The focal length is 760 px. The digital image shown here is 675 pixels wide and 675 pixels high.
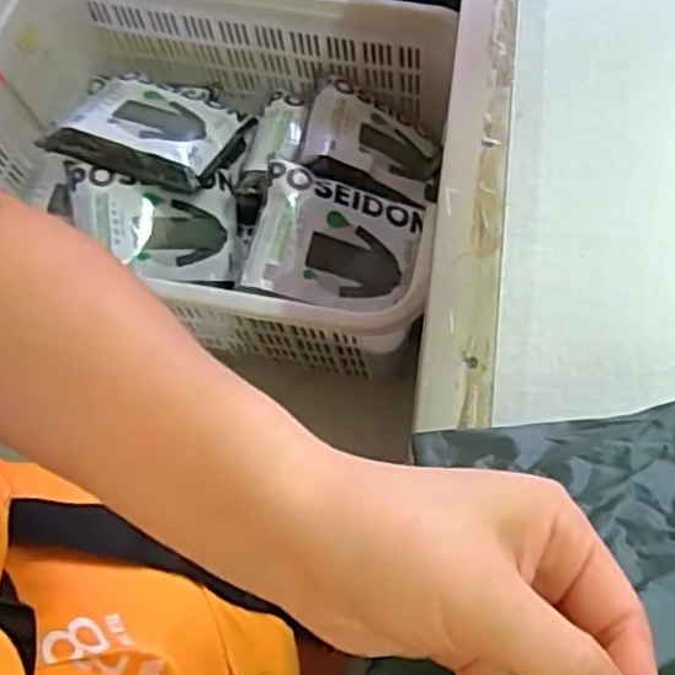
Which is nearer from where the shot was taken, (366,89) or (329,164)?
(329,164)

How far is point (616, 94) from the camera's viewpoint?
0.581m

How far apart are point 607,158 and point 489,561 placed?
436 mm

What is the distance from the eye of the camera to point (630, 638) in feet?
0.698

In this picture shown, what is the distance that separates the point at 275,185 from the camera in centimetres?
114.1

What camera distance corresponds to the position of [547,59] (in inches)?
23.54

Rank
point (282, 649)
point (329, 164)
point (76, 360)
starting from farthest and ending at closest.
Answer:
point (329, 164) → point (282, 649) → point (76, 360)

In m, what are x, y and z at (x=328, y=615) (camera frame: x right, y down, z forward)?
(-0.001, 0.081, 0.232)

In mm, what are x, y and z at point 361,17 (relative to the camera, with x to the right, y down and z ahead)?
(40, -525, 1205)

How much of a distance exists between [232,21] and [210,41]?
6.8 cm

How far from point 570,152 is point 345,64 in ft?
2.737

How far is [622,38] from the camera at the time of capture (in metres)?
0.602

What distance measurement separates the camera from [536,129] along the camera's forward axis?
1.869 ft

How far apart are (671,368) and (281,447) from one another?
0.347 meters

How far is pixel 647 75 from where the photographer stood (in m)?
0.584

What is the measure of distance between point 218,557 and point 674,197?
1.455ft

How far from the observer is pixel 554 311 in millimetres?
511

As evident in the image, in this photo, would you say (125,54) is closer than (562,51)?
No

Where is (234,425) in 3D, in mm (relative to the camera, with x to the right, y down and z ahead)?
(-30, 26, 241)

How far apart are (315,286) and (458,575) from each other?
0.943 meters

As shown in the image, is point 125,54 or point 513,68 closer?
point 513,68

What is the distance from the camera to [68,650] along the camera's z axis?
1.077 ft

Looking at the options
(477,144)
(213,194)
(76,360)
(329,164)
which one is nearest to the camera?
(76,360)
